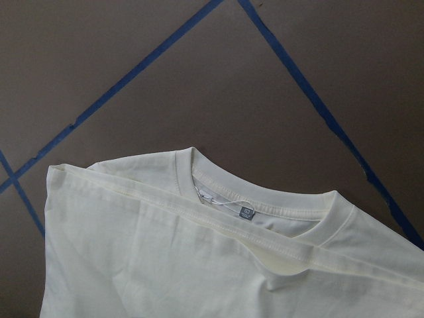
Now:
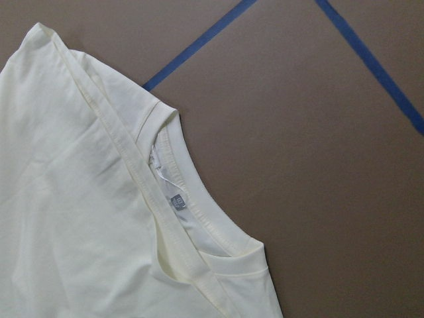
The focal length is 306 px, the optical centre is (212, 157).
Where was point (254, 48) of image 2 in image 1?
[199, 59]
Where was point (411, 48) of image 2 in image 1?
[323, 60]
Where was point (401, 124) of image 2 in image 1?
[315, 124]
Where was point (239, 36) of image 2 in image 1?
[187, 48]
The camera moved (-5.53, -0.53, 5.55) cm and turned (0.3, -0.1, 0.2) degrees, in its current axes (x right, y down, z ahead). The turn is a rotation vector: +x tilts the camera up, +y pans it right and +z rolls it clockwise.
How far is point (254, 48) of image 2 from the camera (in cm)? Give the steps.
Match in image 1: (199, 59)
Lens distortion: small
Corrected for the turn = (199, 59) rotated by (-0.3, 0.1, -0.2) degrees = (199, 61)
Disparity in x = 199 - 254 = -55 px
Pixels from centre = 199 - 212 = -13 px
Depth = (focal length * move right - pixels from centre * move ahead) / disparity = (306 * (-5.53) - (-13) * 5.55) / (-55) = (-1692.18 - (-72.15)) / (-55) = -1620.03 / (-55) = 29.5 cm
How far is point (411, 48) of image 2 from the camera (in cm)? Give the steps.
Match in image 1: (323, 60)
Lens distortion: small
Corrected for the turn = (323, 60) rotated by (-0.3, 0.1, -0.2) degrees = (323, 61)
Disparity in x = 323 - 411 = -88 px
Pixels from centre = 323 - 212 = 111 px
Depth = (focal length * move right - pixels from centre * move ahead) / disparity = (306 * (-5.53) - 111 * 5.55) / (-88) = (-1692.18 - 616.05) / (-88) = -2308.23 / (-88) = 26.2 cm
